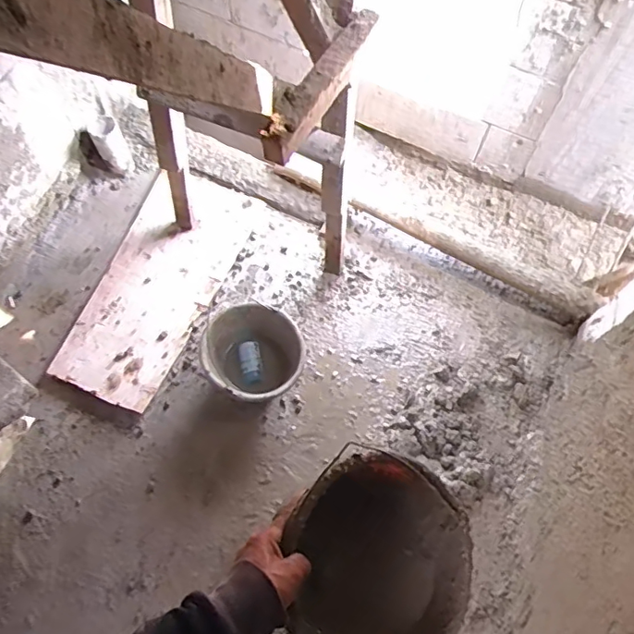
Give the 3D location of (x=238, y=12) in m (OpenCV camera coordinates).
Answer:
(-0.244, -0.953, 1.690)

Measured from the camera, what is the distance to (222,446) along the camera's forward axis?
1.40 meters

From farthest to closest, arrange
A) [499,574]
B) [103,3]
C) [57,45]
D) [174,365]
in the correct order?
[174,365] → [499,574] → [103,3] → [57,45]

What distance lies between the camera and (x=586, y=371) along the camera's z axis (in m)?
1.32

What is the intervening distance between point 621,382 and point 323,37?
910 millimetres

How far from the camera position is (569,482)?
1.20 m

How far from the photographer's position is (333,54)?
870 millimetres

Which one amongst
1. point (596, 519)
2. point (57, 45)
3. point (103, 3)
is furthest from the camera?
point (596, 519)

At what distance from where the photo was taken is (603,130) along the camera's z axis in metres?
1.45

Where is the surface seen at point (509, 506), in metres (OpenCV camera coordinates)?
(0.492, 0.485, 1.378)

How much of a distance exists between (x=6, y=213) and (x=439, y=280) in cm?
122.3

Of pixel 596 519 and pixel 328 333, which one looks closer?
pixel 596 519

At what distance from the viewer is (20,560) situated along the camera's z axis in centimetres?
127.6

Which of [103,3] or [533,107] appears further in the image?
[533,107]

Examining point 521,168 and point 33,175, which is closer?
point 33,175

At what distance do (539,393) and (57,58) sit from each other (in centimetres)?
143.5

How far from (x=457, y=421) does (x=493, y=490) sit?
0.19 m

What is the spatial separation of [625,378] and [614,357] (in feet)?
0.27

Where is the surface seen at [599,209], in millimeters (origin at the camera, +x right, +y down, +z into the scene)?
(854, -326, 1635)

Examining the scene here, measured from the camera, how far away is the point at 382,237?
1.71 metres

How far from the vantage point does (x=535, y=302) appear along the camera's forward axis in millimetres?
1611

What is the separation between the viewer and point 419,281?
1660 millimetres

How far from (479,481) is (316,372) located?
0.51m
